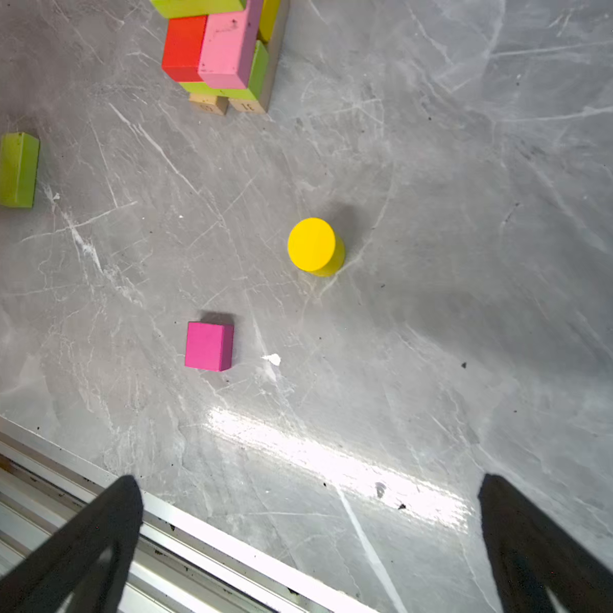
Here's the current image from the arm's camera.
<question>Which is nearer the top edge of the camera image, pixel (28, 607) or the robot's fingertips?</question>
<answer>The robot's fingertips are closer to the top edge than pixel (28, 607).</answer>
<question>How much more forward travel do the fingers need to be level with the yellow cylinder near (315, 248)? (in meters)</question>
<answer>0.132 meters forward.</answer>
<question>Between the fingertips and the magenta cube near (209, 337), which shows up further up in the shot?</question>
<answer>The magenta cube near (209, 337) is further up in the shot.</answer>
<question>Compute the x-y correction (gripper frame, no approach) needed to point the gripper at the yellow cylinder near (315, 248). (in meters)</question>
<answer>Aligning the claw with the yellow cylinder near (315, 248) in the tool frame takes 0.006 meters to the right and 0.021 meters up.</answer>
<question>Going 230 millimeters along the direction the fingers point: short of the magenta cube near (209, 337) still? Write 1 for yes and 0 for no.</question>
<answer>0</answer>
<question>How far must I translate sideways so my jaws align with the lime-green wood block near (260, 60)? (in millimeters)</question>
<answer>For the lime-green wood block near (260, 60): 29 millimeters to the left.</answer>
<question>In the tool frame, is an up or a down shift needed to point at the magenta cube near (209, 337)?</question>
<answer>To aim directly at the magenta cube near (209, 337), the end effector must shift, in its own frame, down.</answer>
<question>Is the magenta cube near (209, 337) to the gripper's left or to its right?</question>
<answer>Left, no doubt.</answer>
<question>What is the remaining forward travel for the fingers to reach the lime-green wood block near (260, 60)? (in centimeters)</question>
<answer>21.1 centimeters or so.</answer>
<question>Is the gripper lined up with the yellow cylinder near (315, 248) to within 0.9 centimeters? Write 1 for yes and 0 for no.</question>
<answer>0</answer>
